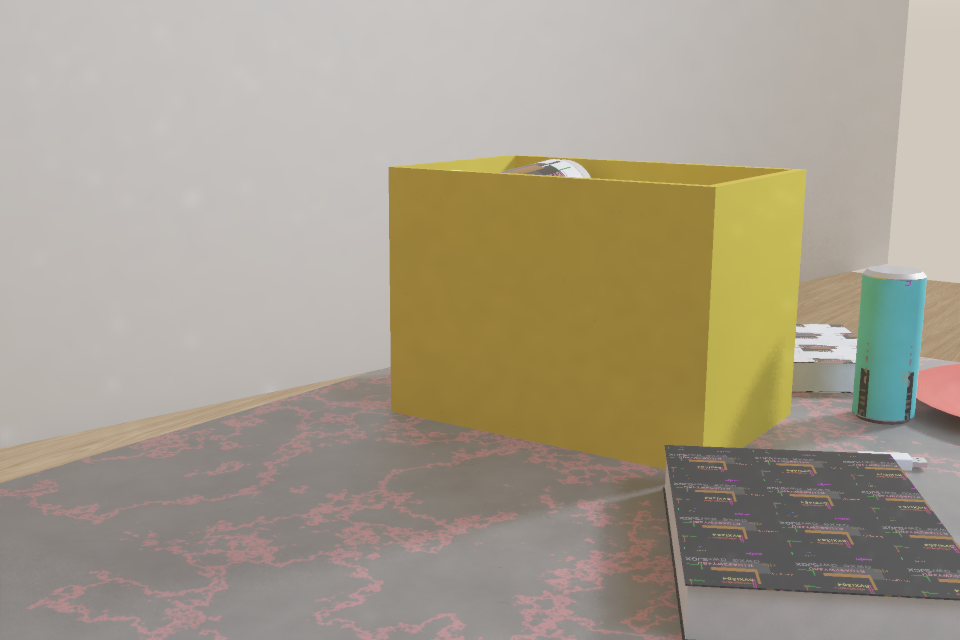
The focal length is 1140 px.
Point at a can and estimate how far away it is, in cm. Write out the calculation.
Position in the image: (889, 344)
Edge pixels: (881, 423), (895, 266)
Apparent size = √((895 − 881)² + (423 − 266)²) = 158 px
Real size ≈ 13.7 cm
Depth = focal length × real size ÷ apparent size = 1140 × 13.7 ÷ 158 = 98.8 cm
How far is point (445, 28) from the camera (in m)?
3.559
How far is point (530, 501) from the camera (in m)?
0.812
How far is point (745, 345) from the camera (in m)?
0.908
